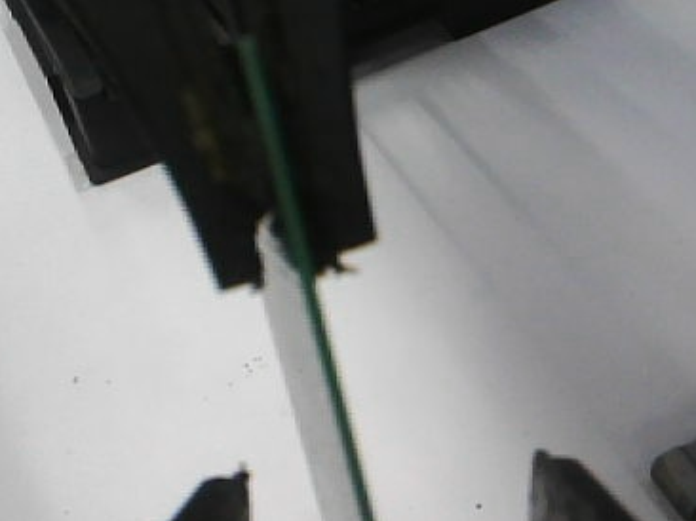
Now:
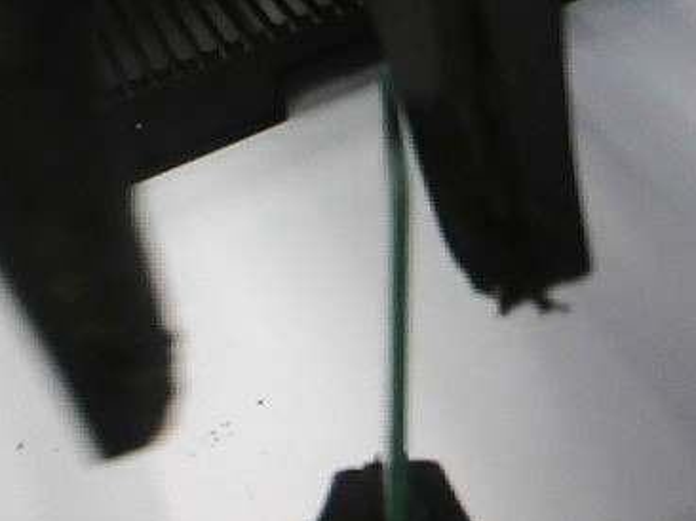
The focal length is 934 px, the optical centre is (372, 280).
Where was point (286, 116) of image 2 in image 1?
hidden
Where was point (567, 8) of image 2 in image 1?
[529, 15]
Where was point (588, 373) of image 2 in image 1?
[564, 311]
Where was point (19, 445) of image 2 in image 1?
[75, 379]
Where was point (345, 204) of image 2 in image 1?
hidden
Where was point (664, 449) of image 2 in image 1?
[630, 369]
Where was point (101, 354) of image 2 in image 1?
moved
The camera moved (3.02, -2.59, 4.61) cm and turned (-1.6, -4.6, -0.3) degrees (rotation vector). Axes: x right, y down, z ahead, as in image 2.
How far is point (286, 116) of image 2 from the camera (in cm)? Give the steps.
In image 1: hidden, so can't triangulate
Estimated depth: about 36.7 cm
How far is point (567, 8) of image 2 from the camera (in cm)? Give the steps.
In image 1: (529, 15)
Lens distortion: small
With the camera's turn undone = (529, 15) rotated by (1.6, 4.6, 0.3) degrees = (611, -17)
Shift in x = 611 - 567 = 44 px
Pixels from centre = 611 - 372 = 239 px
Depth = (focal length * move right - pixels from centre * move ahead) / shift = (934 * 3.02 - 239 * 4.61) / 44 = (2820.68 - 1101.79) / 44 = 1718.89 / 44 = 39.1 cm
